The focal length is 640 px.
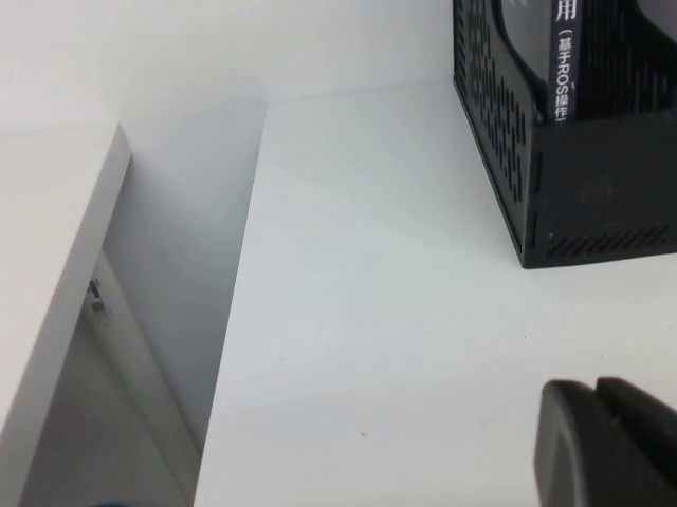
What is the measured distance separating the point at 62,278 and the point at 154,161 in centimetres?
23.8

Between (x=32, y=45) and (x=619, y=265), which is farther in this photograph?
(x=32, y=45)

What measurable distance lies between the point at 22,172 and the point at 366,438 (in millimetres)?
442

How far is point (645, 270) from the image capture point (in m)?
0.37

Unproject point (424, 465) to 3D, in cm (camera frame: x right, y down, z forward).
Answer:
(4.1, 9.4, 29.5)

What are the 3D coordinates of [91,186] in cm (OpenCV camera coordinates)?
(-20.9, -6.5, 55.4)

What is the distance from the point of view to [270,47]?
0.60 m

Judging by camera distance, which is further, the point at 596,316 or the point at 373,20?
the point at 373,20

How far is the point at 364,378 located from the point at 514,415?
3.07 inches

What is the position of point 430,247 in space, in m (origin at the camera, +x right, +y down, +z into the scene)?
(0.063, -0.010, 0.421)

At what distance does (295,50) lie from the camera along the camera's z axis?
602 millimetres

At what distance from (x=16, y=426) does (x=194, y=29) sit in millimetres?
381

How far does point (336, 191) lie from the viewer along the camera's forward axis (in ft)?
1.61

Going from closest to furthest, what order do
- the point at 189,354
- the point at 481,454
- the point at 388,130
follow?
1. the point at 481,454
2. the point at 388,130
3. the point at 189,354

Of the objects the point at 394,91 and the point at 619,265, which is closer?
the point at 619,265

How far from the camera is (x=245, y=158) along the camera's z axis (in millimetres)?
673

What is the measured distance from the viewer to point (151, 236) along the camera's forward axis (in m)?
0.73

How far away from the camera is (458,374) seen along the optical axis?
33.3 cm

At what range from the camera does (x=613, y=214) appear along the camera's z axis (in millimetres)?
366

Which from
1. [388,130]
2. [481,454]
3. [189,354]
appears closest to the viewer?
[481,454]

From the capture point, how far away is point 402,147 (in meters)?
0.53

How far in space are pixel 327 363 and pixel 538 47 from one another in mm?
201

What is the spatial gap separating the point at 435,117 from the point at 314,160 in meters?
0.12
